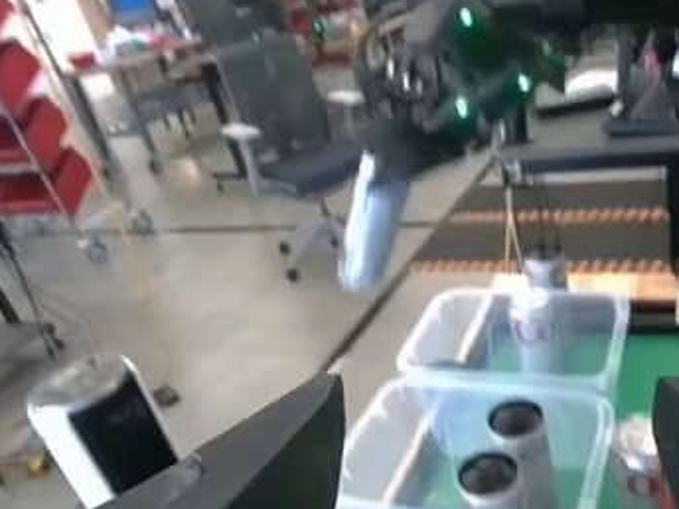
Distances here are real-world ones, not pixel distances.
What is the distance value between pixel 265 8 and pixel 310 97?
1.503m

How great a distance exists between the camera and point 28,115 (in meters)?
3.885

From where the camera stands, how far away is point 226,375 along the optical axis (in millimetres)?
2787

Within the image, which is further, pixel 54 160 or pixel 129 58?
pixel 129 58

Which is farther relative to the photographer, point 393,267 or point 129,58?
point 129,58

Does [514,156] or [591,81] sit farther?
[591,81]

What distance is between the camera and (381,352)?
2608 mm

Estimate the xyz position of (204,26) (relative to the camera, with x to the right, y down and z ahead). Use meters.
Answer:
(-0.886, -1.537, 4.611)

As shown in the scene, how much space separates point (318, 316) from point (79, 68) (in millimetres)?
3863

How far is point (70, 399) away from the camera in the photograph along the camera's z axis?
3.382ft

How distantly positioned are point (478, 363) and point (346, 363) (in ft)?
5.756

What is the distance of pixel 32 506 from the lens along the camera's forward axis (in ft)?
7.678

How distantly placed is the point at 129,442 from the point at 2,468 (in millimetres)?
1830

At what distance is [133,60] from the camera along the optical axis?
19.077ft

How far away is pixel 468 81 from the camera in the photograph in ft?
1.788

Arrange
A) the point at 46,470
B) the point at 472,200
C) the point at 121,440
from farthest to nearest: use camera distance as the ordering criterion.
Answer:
the point at 472,200, the point at 46,470, the point at 121,440

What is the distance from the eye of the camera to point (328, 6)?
5654mm

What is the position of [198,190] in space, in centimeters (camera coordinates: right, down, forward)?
(-109.1, -50.2, 537.2)

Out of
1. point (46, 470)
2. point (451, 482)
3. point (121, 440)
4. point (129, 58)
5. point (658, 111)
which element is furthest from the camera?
point (129, 58)

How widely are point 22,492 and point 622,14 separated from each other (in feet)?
8.411

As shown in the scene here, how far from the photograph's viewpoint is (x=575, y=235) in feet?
9.943

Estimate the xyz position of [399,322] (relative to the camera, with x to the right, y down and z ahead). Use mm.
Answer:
(267, 296, 2762)

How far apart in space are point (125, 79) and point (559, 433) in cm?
596.1
